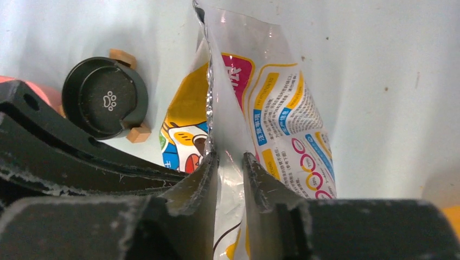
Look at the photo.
The straight-line distance between the gripper tips and the black round dish seen at (104, 90) is 332 mm.
